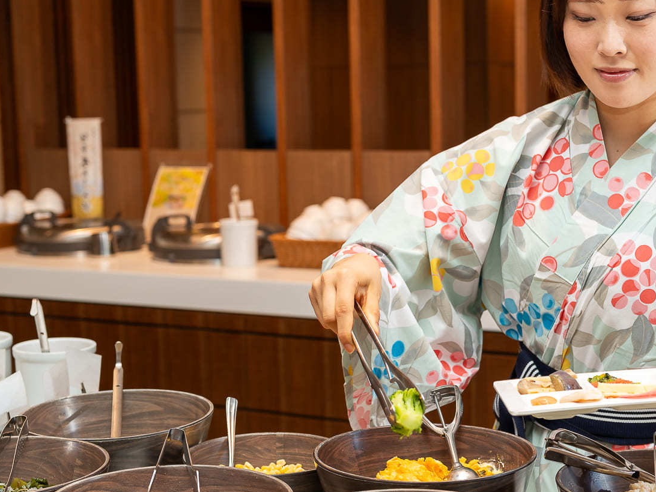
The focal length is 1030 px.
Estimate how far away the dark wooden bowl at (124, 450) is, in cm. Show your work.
Edge pixels: (28, 429), (211, 419)
Actual size ≈ 26.2 cm
Apparent size = sqrt((211 - 28)^2 + (429 - 419)^2) = 183 px
Depth = focal length * actual size / apparent size = 1030 * 26.2 / 183 = 147.5 cm
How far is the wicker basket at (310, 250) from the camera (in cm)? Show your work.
Edge pixels: (269, 238), (341, 247)
Actual size ≈ 22.1 cm
Apparent size = sqrt((341 - 269)^2 + (247 - 238)^2) = 73 px
Depth = focal length * actual size / apparent size = 1030 * 22.1 / 73 = 311.8 cm
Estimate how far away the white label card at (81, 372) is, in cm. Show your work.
Edge pixels: (77, 349), (77, 394)
Actual size ≈ 7.1 cm
Apparent size = 394 - 349 = 45 px
Depth = focal length * actual size / apparent size = 1030 * 7.1 / 45 = 162.5 cm
